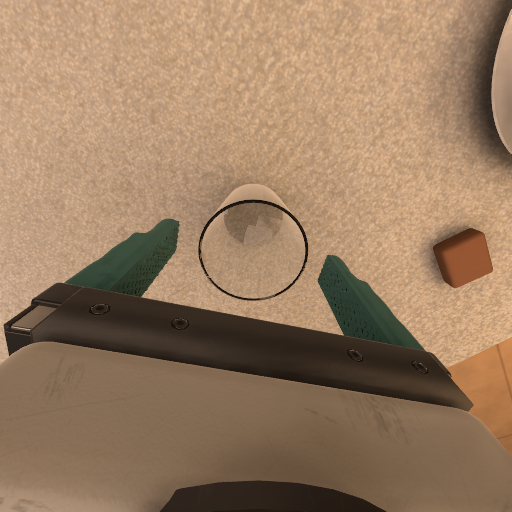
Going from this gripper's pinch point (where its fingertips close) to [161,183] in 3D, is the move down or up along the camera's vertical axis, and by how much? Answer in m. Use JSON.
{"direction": "up", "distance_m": 0.063}

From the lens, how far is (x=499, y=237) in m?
0.248

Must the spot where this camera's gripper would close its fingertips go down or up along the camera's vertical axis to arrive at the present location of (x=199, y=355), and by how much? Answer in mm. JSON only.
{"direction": "down", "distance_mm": 26}

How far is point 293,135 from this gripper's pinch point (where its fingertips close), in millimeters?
107

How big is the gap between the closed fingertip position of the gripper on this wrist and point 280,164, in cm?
8.8

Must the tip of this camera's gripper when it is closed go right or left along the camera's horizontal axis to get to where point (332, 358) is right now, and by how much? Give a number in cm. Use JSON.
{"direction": "right", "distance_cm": 2.4}

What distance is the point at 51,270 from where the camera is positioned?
257mm

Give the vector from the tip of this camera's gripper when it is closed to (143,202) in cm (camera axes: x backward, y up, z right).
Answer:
(-4.4, 4.7, -10.2)

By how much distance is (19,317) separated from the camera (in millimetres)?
69

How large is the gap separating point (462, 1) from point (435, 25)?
2.0cm

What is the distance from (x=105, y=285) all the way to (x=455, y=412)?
0.112 m

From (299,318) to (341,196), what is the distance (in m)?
0.142

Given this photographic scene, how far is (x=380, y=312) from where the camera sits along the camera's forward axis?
4.78 inches

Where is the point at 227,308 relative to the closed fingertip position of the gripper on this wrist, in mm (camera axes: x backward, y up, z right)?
(-93, -62, -29)

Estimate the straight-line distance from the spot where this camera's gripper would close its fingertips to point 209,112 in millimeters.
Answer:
120

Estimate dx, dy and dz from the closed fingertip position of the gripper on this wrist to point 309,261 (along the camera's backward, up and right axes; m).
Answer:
(-0.071, -0.008, 0.058)

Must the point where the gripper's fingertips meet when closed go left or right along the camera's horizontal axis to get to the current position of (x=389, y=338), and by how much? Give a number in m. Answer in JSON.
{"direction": "right", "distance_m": 0.059}

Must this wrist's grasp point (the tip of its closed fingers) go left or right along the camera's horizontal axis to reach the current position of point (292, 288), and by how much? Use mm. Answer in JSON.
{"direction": "right", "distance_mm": 43}

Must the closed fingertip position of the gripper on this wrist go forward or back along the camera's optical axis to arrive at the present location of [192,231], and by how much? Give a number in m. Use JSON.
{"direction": "forward", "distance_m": 0.056}

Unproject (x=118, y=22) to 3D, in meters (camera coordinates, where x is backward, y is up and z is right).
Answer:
(-0.178, 0.168, -0.099)
